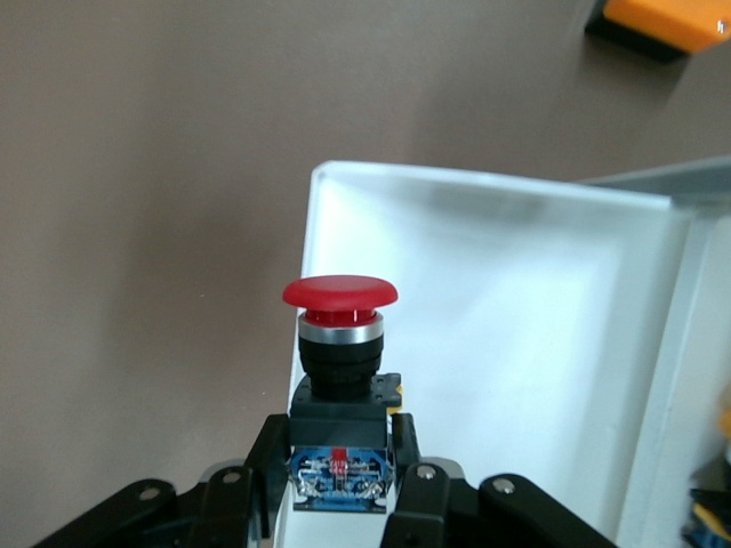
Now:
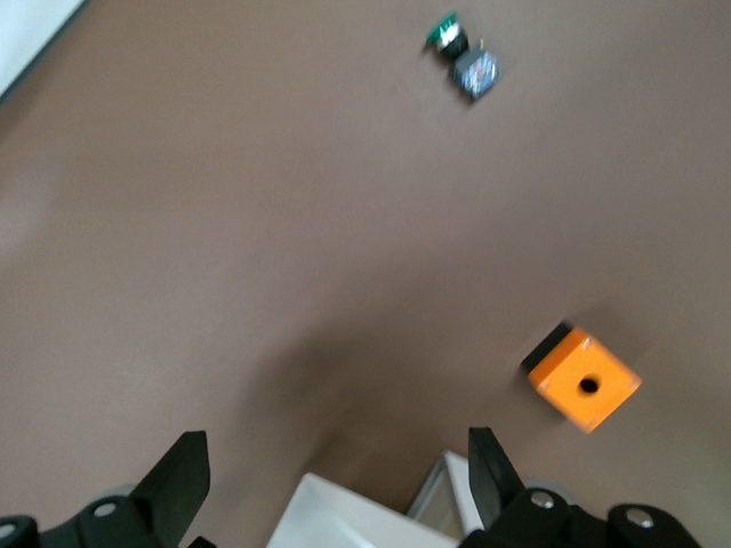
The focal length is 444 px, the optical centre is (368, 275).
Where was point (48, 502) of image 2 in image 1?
[51, 450]
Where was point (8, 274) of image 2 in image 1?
out of view
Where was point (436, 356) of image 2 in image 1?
[467, 65]
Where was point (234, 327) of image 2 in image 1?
[192, 123]
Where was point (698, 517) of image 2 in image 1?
out of view
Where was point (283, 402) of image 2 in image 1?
[288, 206]
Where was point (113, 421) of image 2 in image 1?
[88, 314]
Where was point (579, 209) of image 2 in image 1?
out of view
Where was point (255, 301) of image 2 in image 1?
[206, 76]
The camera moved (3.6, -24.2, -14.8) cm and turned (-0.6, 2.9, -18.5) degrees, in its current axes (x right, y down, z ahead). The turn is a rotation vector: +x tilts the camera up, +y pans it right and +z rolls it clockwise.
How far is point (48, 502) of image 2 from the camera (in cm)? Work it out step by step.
Match in image 1: (51, 450)
Lens distortion: small
Corrected for the turn = (51, 450) rotated by (0.6, -2.9, 18.5) degrees = (-24, 335)
Disparity in y = 335 - 502 = -167 px
Pixels from centre = 335 - 275 = 60 px
Depth = (focal length * move down - pixels from centre * move ahead) / disparity = (444 * (-24.2) - 60 * (-14.8)) / (-167) = (-10744.8 - (-888)) / (-167) = -9856.8 / (-167) = 59.0 cm
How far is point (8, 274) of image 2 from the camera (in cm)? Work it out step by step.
Match in image 1: out of view, so can't triangulate
Estimated depth ~ 52.1 cm
